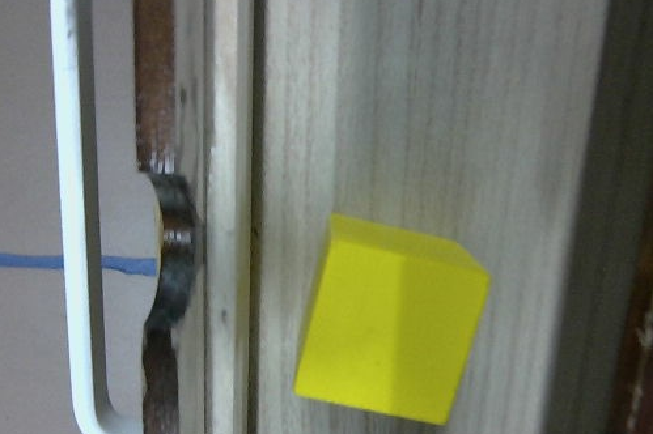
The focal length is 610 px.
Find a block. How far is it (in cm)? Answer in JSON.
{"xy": [399, 294], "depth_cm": 17.7}
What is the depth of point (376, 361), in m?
0.181
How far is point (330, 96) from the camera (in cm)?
21.0
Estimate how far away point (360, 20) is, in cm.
20.6
